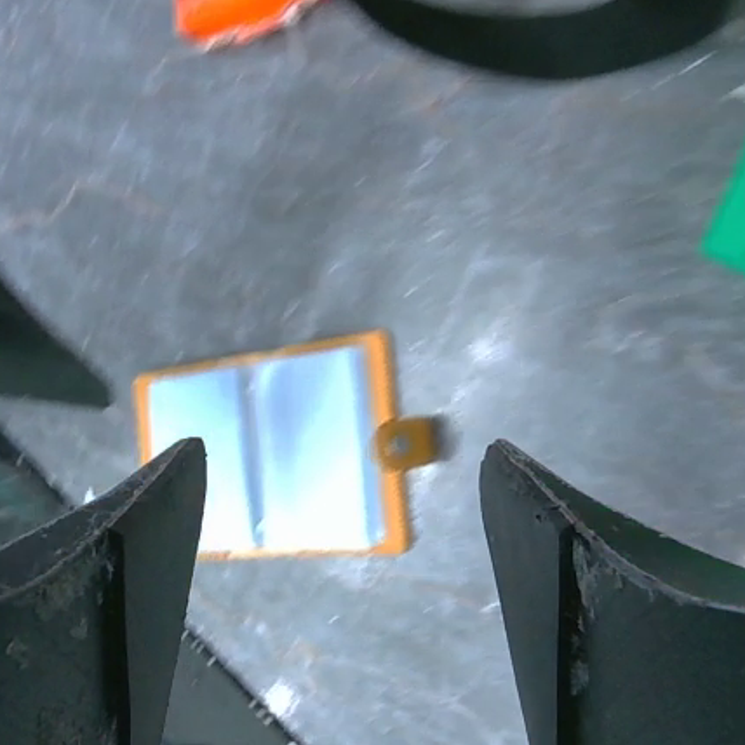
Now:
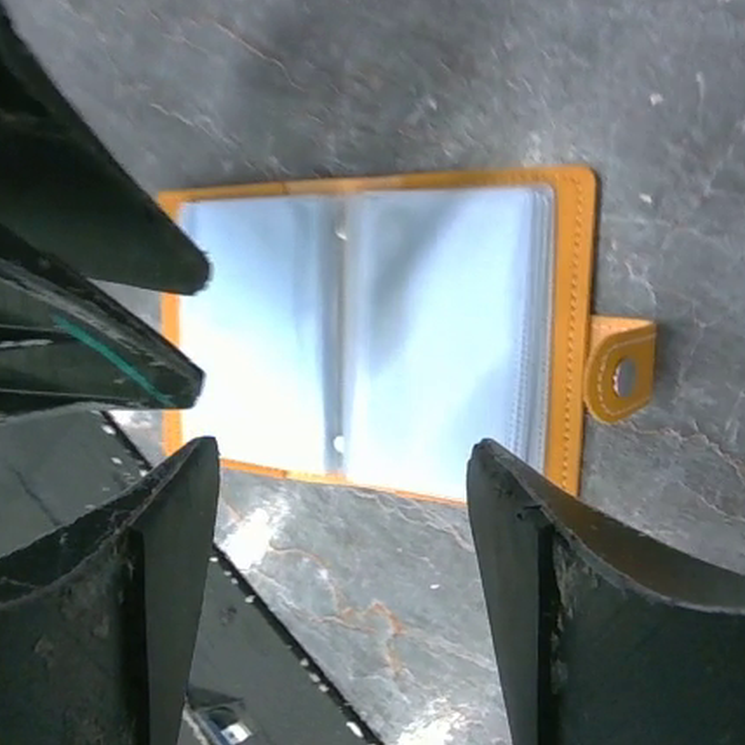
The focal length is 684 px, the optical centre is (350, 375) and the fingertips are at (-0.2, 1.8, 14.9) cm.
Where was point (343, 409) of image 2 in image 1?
[262, 502]
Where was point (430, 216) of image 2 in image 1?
[301, 371]
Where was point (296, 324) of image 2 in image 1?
[227, 449]
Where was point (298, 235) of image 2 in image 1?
[225, 393]
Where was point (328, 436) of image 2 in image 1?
[253, 522]
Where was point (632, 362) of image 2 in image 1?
[406, 437]
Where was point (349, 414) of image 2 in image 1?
[265, 504]
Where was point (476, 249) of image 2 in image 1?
[329, 386]
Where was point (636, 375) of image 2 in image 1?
[411, 444]
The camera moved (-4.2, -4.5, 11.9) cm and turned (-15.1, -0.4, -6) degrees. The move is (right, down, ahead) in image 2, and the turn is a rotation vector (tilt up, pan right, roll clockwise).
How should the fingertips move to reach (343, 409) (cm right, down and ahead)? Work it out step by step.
Match in image 1: (262, 502)
Lens distortion: small
Corrected for the turn = (262, 502) rotated by (15.1, 0.4, 6) degrees = (265, 311)
Disparity in y = 311 - 409 = -98 px
Pixels from centre = 311 - 375 = -64 px
Depth = (focal length * move down - pixels from centre * move ahead) / disparity = (684 * (-4.5) - (-64) * 11.9) / (-98) = (-3078 - (-761.6)) / (-98) = -2316.4 / (-98) = 23.6 cm
Right of the camera = (x - centre x) * depth / focal length = (343 - 350) * 23.6 / 684 = -0.2 cm
Down from the camera = (y - centre y) * depth / focal length = (409 - 375) * 23.6 / 684 = 1.2 cm
Offset = (right, down, depth) - fingertips = (-0.2, 1.2, 23.6) - (-0.2, 1.8, 14.9) = (0.0, -0.6, 8.7) cm
Between the fingers? no
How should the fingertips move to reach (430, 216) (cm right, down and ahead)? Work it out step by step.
Match in image 1: (301, 371)
Lens distortion: small
Corrected for the turn = (301, 371) rotated by (15.1, 0.4, 6) degrees = (314, 181)
Disparity in x = 314 - 430 = -116 px
Pixels from centre = 314 - 350 = -36 px
Depth = (focal length * move right - pixels from centre * move ahead) / disparity = (684 * (-4.2) - (-36) * 11.9) / (-116) = (-2872.8 - (-428.4)) / (-116) = -2444.4 / (-116) = 21.1 cm
Right of the camera = (x - centre x) * depth / focal length = (430 - 350) * 21.1 / 684 = 2.5 cm
Down from the camera = (y - centre y) * depth / focal length = (216 - 375) * 21.1 / 684 = -4.9 cm
Offset = (right, down, depth) - fingertips = (2.5, -4.9, 21.1) - (-0.2, 1.8, 14.9) = (2.7, -6.7, 6.2) cm
Between the fingers? no
